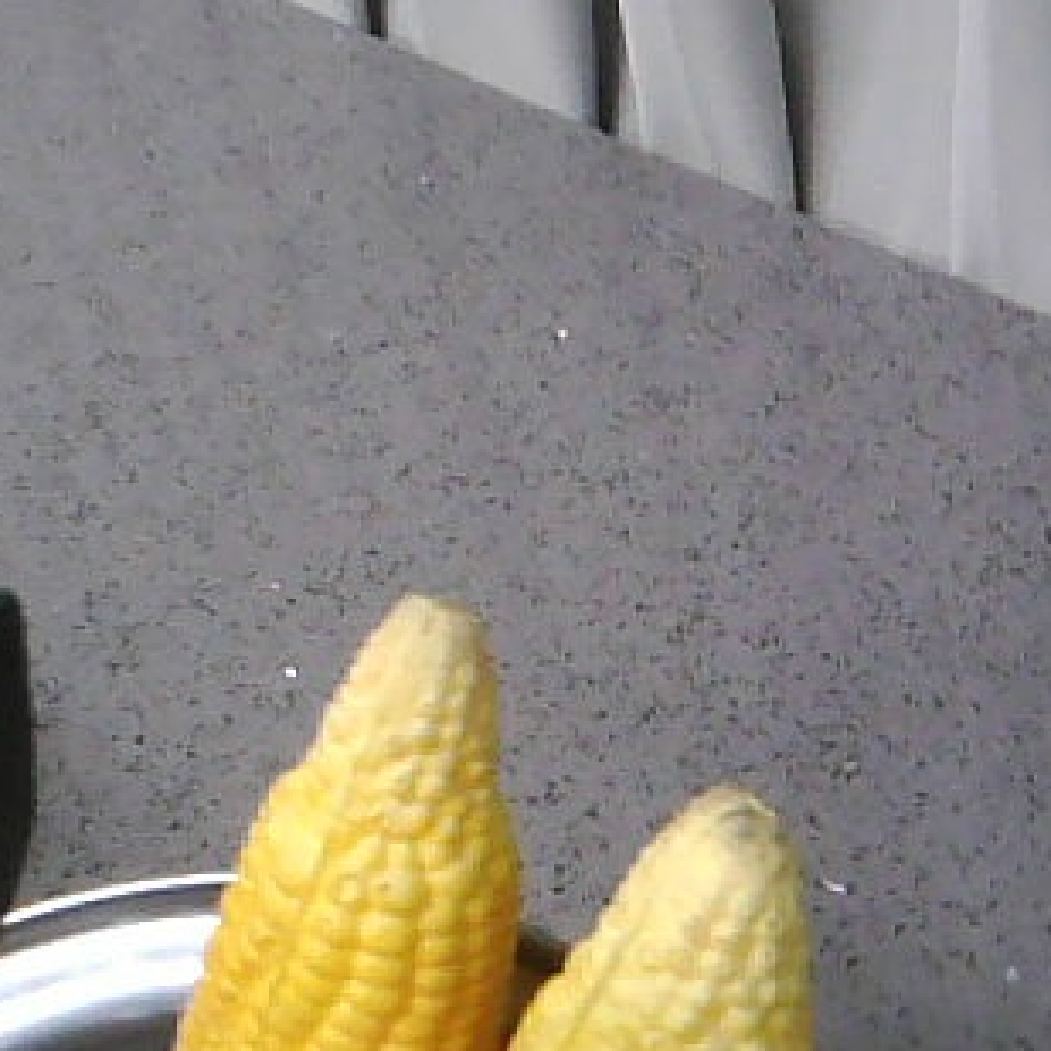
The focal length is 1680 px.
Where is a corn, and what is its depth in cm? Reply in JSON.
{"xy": [338, 1042], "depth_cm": 22.6}
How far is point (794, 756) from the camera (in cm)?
44.4
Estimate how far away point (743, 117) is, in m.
0.590
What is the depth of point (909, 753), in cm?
44.1
